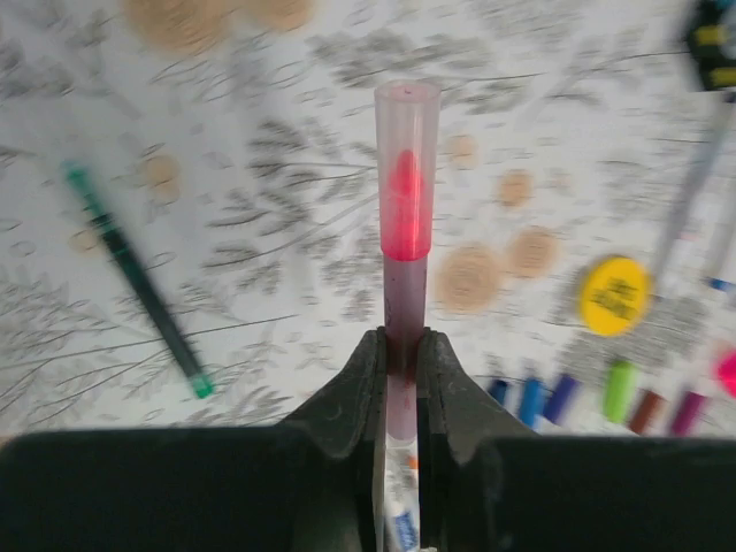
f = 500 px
In the depth comparison of the spot at <602, 421> and the spot at <150, 388>, the closer one is the spot at <150, 388>.
Of the spot at <584, 292> and the spot at <352, 244>, the one in front from the camera's view is the spot at <352, 244>.
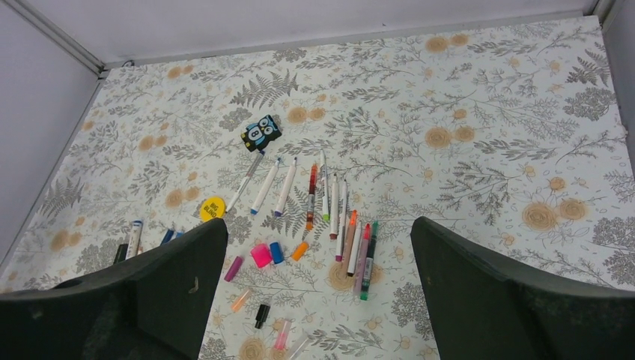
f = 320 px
In the depth comparison of the spot at <503, 200> and the spot at <293, 205>, the closer one is the spot at <503, 200>.
Of the spot at <125, 98> and the spot at <301, 169>, the one in front from the camera's view is the spot at <301, 169>.
